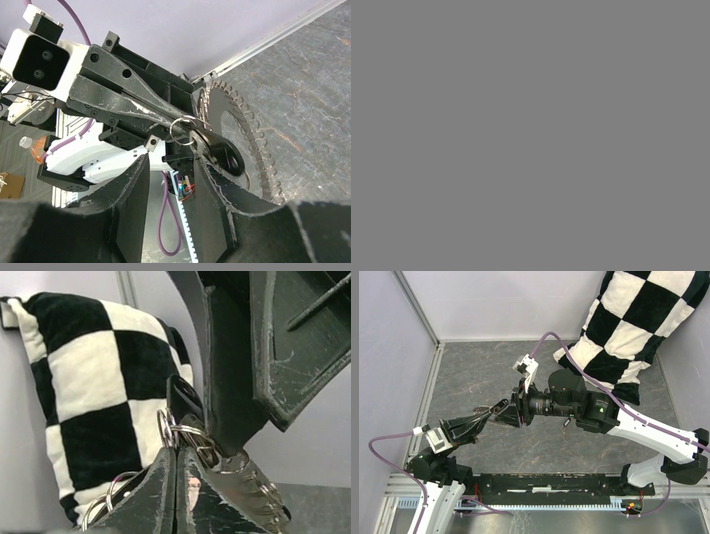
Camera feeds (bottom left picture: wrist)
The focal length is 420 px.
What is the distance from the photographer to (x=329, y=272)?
0.175m

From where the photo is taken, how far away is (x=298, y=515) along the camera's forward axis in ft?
2.681

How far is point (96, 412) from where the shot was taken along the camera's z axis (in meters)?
0.781

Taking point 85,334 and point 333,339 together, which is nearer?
point 333,339

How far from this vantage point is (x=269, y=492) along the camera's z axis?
0.544 feet

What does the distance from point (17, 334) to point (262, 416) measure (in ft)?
2.553

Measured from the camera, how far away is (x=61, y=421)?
808 mm

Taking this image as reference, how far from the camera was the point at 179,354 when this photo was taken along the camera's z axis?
1002mm

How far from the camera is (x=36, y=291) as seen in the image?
889 mm

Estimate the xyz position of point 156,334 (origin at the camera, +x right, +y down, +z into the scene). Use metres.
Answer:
(-0.041, -0.149, 0.911)

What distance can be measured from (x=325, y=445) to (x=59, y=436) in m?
0.562

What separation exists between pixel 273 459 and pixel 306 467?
7.9 cm

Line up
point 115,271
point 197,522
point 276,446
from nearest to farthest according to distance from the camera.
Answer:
point 197,522 → point 276,446 → point 115,271

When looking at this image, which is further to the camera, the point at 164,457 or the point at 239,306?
the point at 239,306

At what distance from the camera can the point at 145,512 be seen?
0.089 m

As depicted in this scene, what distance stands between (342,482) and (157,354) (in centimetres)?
49.0

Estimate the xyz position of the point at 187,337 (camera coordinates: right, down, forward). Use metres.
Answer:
(0.030, -0.160, 1.039)

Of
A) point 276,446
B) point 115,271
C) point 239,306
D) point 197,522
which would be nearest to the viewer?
point 197,522

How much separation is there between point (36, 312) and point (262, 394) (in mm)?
777

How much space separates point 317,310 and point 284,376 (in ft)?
0.125

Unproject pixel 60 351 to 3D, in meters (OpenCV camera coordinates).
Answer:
(-0.226, -0.100, 0.823)

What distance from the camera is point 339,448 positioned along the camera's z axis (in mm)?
890

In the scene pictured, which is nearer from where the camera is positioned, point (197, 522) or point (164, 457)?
point (197, 522)
